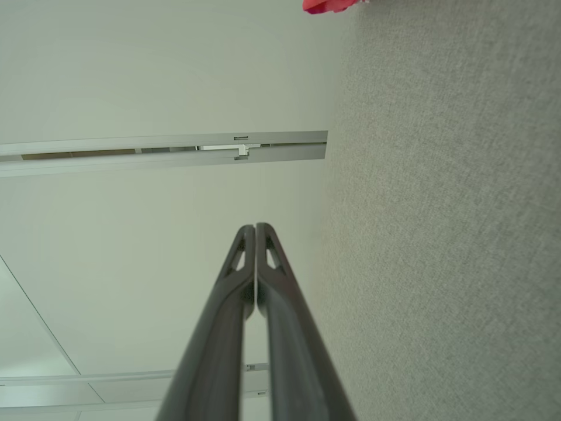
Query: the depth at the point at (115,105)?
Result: around 620 mm
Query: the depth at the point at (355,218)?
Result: around 311 mm
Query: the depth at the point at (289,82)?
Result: around 657 mm
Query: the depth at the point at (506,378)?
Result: around 154 mm
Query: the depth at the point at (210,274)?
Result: around 933 mm
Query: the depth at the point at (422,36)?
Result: around 196 mm
